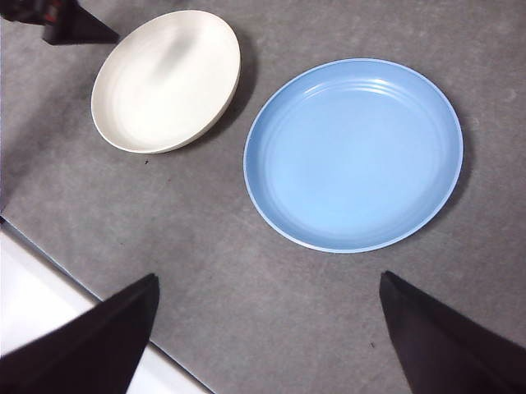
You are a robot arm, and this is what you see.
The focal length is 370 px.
Find the left/right offset of the blue plate at pixel (354, 156) relative to the tips of the gripper.
=> Close to 8.3 centimeters to the right.
Find the distance between the blue plate at pixel (354, 156) and the camera.
=> 36.3 centimeters or so.
